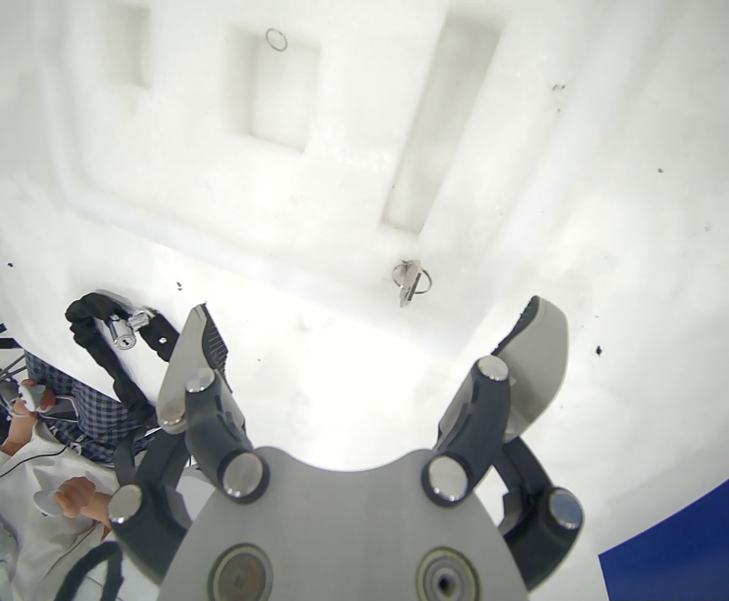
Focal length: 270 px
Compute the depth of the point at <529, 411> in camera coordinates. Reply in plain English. Its depth is about 77 millimeters.
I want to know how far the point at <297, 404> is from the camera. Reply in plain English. About 302 millimeters.
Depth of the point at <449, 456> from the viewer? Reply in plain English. I'd estimate 60 millimeters.
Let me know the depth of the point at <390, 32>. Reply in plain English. Maybe 110 millimeters.
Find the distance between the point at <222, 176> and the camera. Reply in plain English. I'd say 160 millimeters.
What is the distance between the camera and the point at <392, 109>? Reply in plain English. I'd estimate 124 millimeters.
